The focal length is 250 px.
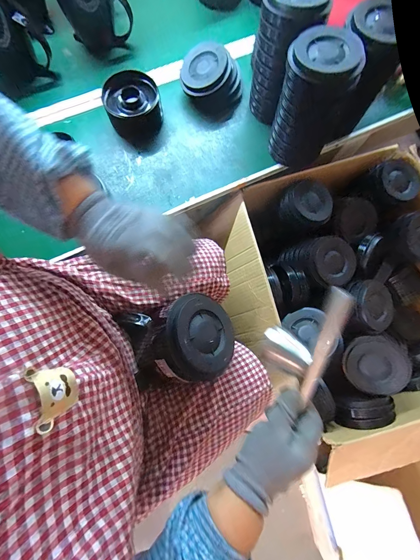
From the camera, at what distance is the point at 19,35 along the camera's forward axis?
1.888 ft

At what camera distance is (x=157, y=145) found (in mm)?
586

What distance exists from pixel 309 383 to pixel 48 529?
26.8 cm

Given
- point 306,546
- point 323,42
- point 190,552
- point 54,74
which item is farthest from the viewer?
point 306,546

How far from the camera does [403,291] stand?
66.3cm

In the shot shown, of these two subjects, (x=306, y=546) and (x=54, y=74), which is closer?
(x=54, y=74)

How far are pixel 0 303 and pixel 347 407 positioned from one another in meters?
0.618

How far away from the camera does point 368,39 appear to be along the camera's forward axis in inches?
17.49

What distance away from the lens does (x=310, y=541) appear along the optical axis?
3.354 feet

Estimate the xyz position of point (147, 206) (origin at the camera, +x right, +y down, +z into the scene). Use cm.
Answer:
(-13.9, -16.5, 56.0)

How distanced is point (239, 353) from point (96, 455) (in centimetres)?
27.5

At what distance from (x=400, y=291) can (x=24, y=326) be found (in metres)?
0.805

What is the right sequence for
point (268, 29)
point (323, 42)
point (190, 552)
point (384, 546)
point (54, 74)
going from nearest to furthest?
point (190, 552), point (323, 42), point (268, 29), point (54, 74), point (384, 546)

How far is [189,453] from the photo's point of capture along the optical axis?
1.196 feet

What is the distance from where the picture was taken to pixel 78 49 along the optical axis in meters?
0.626

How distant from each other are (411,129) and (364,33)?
1.701ft

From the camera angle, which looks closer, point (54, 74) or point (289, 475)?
point (289, 475)

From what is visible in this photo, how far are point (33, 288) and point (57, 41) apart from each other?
0.739m

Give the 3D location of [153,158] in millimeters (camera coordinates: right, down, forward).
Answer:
(-130, -283, 580)

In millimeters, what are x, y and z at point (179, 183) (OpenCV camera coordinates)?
(-70, -220, 571)

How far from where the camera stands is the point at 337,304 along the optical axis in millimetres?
282

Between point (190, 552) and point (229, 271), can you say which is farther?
point (229, 271)

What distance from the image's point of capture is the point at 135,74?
1.785ft
